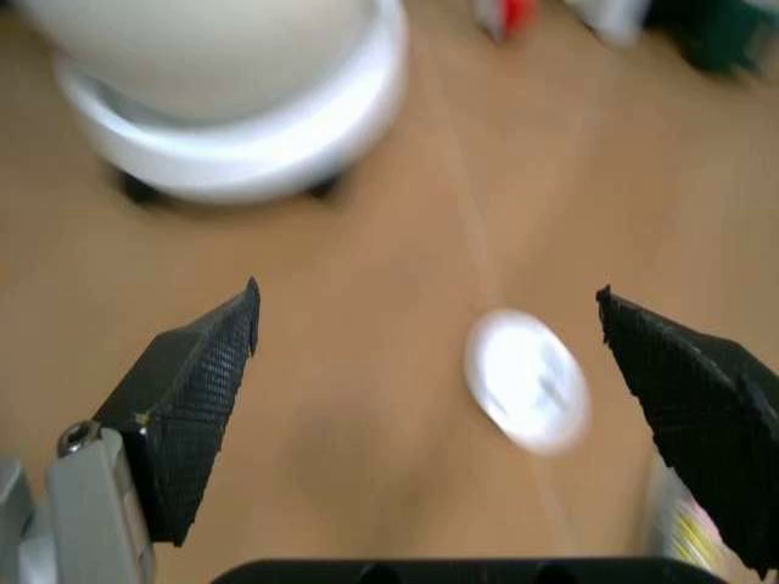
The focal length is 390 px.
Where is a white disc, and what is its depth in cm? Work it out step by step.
Position in the image: (526, 380)
Endpoints: (488, 415), (565, 348)
Size in the image = sqrt((565 - 488)**2 + (415 - 348)**2) = 102 px
Physical size ~ 9.6 cm
Depth = focal length * physical size / size in the image = 390 * 9.6 / 102 = 36.7 cm
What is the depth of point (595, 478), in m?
0.323
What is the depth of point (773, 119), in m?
0.532
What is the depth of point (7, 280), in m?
0.407
